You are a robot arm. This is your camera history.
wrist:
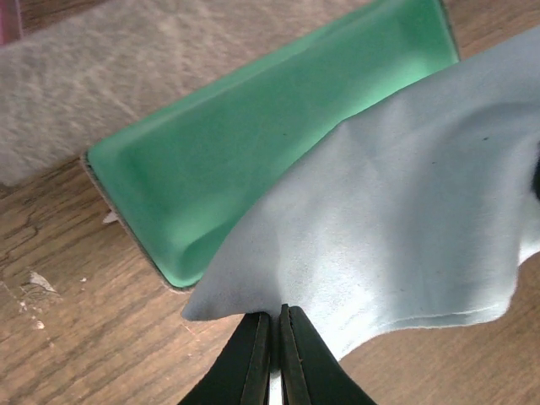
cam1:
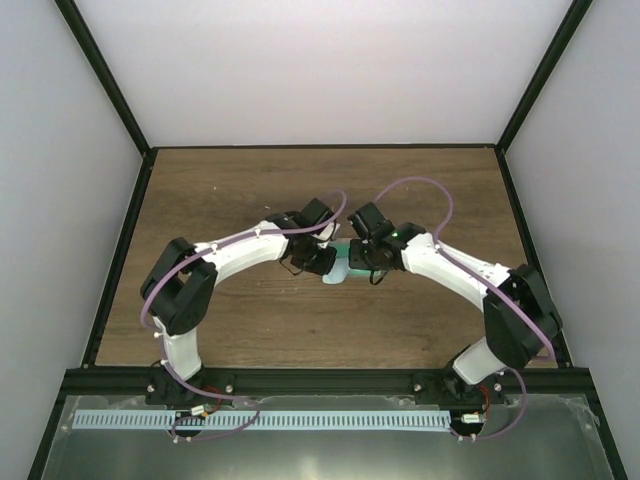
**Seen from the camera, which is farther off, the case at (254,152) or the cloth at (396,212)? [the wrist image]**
the case

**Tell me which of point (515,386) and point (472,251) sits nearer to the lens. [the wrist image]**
point (472,251)

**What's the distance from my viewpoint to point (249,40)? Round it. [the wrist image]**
0.06 m

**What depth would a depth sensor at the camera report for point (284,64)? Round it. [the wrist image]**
0.14 m

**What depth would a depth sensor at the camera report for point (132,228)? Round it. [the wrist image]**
0.12 m

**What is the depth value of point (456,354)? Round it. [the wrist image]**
0.20 m

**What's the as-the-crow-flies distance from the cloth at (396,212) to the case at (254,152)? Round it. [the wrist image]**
0.07 m

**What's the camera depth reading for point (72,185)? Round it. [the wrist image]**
0.12 m

